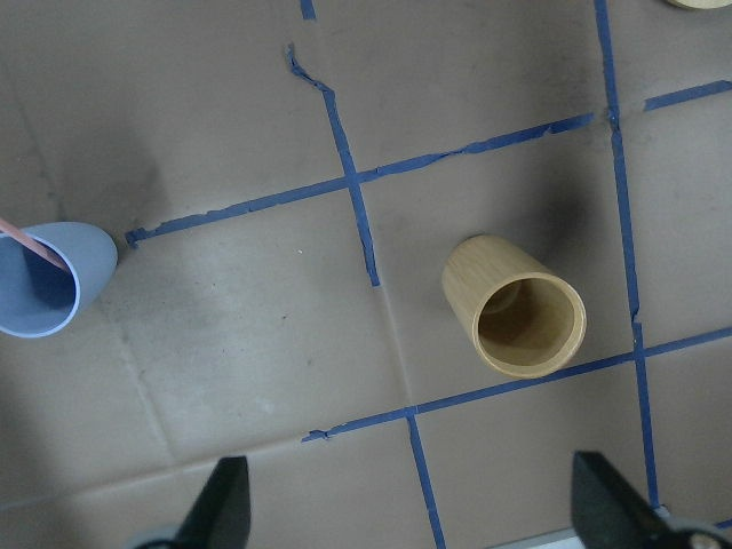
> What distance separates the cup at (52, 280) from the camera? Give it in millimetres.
The depth is 446 millimetres.
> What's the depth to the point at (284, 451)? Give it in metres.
Its depth is about 0.539 metres.
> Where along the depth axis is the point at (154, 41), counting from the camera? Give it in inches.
Looks like 16.9 inches.
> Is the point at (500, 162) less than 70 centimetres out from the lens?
yep
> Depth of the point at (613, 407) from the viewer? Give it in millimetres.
It's roughly 546 millimetres from the lens.
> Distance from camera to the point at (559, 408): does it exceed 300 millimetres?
yep
